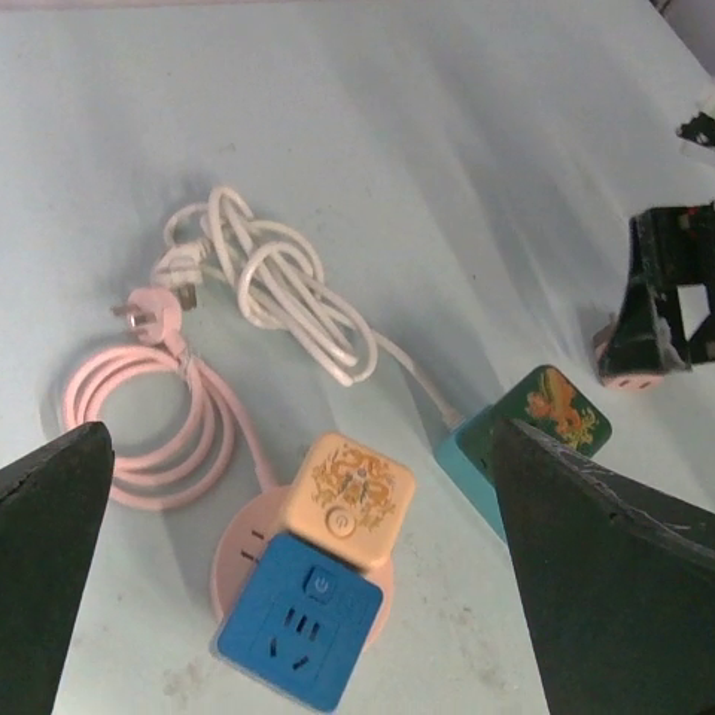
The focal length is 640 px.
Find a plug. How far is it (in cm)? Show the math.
Pixel: (304, 614)
Edge pixels: (244, 590), (359, 653)
Span in pixels = √((359 - 244)² + (653 - 590)²) = 131 px
Physical span ≈ 5.8 cm
Distance from the camera = focal length × physical span / span in pixels = 640 × 5.8 / 131 = 28.3 cm
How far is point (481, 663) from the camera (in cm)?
37.7
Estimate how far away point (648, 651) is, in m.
0.080
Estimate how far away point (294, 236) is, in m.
0.453
